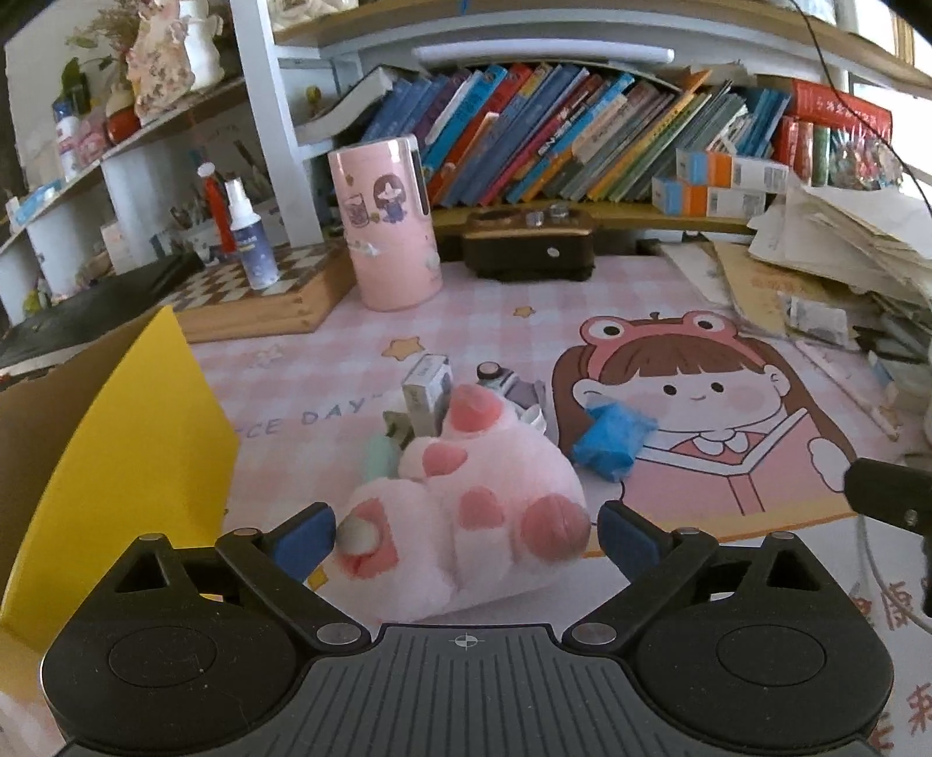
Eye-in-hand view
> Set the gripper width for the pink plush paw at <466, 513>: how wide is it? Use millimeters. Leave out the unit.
14
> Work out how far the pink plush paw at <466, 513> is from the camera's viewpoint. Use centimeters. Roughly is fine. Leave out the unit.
14
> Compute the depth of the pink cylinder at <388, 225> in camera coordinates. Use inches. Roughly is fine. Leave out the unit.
14
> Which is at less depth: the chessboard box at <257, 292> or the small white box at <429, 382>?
small white box
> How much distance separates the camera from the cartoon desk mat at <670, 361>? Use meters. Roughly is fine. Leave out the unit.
0.30
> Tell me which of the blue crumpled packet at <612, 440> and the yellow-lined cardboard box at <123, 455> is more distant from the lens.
blue crumpled packet
